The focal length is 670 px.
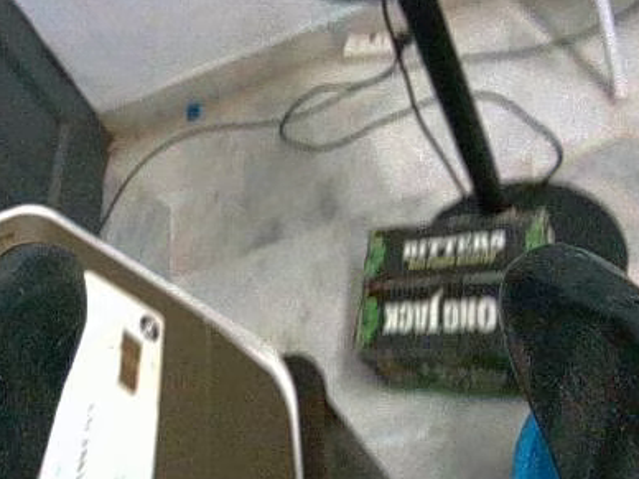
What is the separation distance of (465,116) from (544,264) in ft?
2.353

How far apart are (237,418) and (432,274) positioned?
1.779 ft

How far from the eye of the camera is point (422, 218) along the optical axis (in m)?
1.083

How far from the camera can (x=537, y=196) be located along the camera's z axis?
1003 mm

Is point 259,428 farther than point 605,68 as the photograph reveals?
No

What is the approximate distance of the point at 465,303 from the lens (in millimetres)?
815

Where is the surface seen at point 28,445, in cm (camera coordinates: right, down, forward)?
(-3.5, 2.5, 7.8)

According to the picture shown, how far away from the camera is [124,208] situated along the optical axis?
1296 millimetres

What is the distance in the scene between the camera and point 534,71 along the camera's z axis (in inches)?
46.20

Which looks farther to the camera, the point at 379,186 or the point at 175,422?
the point at 379,186

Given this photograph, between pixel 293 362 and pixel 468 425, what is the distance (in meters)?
0.435

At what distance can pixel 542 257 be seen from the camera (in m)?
0.099

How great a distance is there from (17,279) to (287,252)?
1.039 m

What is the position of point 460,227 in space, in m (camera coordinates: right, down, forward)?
(0.175, -0.014, 0.867)

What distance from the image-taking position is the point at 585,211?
0.967 metres

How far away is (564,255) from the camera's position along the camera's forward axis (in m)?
0.098

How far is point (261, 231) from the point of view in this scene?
1.164 meters

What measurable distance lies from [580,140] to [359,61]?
480mm

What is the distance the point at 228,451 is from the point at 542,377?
255 millimetres

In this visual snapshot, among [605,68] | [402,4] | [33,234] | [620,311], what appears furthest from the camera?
[605,68]

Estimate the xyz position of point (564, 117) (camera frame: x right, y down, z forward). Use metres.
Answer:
(0.382, -0.192, 1.097)

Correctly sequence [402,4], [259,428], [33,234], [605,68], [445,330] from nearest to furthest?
[33,234]
[259,428]
[402,4]
[445,330]
[605,68]

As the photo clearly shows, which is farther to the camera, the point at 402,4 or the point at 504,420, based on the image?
the point at 504,420
